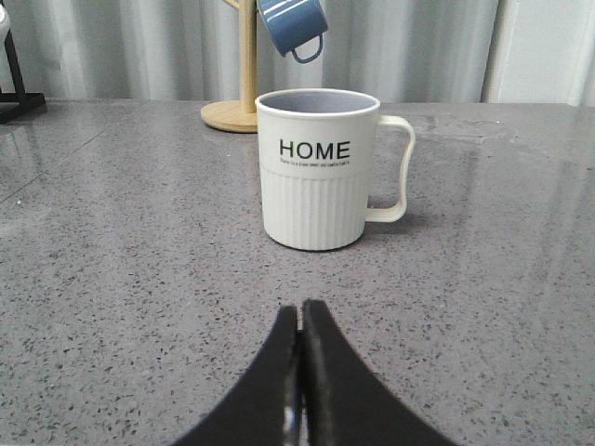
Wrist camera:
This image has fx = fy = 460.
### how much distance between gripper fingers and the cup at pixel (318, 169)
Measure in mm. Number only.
183

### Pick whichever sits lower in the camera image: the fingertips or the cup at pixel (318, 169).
the fingertips

